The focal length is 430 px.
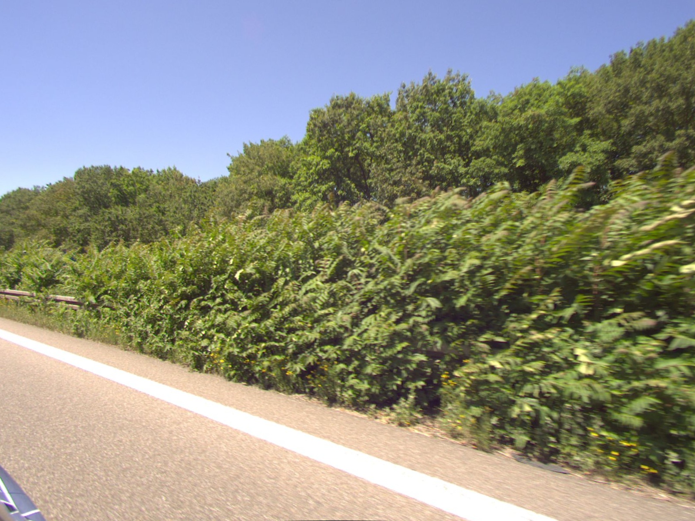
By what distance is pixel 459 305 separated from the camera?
408 centimetres

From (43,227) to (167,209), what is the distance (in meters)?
29.1

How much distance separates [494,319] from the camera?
3990 mm

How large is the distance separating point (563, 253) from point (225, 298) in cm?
468

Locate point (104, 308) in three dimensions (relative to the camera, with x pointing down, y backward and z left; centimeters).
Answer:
(100, -928, 526)

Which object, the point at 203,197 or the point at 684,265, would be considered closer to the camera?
the point at 684,265

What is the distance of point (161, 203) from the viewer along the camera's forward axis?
6955cm

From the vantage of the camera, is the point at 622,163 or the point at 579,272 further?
the point at 622,163

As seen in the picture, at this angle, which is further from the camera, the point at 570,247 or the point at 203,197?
the point at 203,197

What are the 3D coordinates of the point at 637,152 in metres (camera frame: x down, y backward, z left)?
(-6.90, -28.72, -18.95)

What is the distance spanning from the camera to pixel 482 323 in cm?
412

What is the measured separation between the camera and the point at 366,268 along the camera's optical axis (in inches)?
219

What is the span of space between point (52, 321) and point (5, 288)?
608 centimetres

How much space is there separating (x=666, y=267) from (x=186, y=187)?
7830 cm

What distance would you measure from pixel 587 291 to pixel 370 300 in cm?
243

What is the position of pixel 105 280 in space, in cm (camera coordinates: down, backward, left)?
(43, -959, 541)

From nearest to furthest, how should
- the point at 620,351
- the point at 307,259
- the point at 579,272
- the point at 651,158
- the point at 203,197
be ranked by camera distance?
the point at 620,351
the point at 579,272
the point at 307,259
the point at 651,158
the point at 203,197

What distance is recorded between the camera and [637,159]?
94.2 ft

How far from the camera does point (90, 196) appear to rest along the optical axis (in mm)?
75534

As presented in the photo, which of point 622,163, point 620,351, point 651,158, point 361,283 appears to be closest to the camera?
point 620,351

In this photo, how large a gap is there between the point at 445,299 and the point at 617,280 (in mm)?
1507

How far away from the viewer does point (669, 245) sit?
3656mm

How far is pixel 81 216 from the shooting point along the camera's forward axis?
74.9 meters
